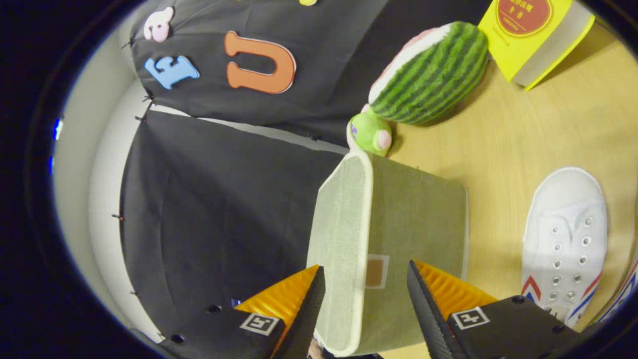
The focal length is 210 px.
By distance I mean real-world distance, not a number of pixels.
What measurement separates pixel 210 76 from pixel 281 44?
40.7 cm

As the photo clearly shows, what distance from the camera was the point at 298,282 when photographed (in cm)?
11.5

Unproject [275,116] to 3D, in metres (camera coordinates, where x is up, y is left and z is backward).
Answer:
(0.327, 0.207, -0.904)

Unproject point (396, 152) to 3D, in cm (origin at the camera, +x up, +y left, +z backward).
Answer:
(8.2, -20.1, -51.2)

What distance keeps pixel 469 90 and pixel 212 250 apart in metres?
1.09

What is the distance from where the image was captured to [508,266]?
145 mm

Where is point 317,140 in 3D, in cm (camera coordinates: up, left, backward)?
(22.8, 1.2, -106.1)

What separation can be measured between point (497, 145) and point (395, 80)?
0.20 metres

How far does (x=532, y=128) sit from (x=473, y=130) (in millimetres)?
118

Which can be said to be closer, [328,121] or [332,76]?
[332,76]

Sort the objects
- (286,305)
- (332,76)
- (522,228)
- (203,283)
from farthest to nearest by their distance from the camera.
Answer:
(203,283)
(332,76)
(522,228)
(286,305)

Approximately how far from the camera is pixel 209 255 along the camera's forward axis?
812 millimetres

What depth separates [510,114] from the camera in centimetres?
18.6

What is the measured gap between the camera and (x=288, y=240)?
2.997 feet

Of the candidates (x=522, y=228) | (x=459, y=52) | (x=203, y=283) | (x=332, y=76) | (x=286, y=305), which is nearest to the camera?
(x=286, y=305)

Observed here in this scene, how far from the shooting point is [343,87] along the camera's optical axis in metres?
0.64

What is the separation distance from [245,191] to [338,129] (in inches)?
20.95

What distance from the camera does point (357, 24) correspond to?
0.37 m

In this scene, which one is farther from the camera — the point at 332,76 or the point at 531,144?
the point at 332,76

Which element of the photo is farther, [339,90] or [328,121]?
[328,121]

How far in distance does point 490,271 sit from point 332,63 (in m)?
0.68

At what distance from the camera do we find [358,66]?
0.52m

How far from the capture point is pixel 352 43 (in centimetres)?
43.9
